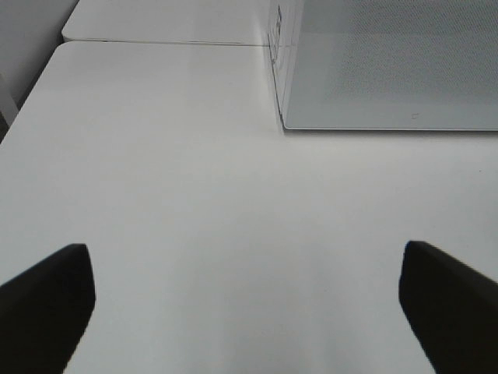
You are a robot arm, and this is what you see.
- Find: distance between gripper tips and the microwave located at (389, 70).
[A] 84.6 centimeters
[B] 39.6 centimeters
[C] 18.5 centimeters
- [B]
